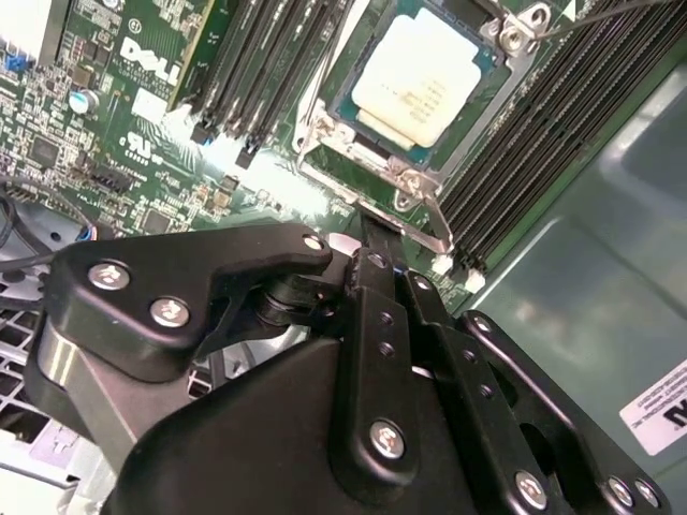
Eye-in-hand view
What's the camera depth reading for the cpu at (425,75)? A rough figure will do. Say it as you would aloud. seven inches
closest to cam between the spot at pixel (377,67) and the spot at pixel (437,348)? the spot at pixel (437,348)
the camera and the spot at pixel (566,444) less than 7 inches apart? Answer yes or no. yes
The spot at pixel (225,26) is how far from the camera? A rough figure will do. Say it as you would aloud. seven inches
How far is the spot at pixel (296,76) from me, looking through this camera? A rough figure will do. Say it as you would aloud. seven inches
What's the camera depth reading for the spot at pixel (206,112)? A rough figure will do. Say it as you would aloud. seven inches
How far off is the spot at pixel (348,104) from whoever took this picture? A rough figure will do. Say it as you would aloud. seven inches
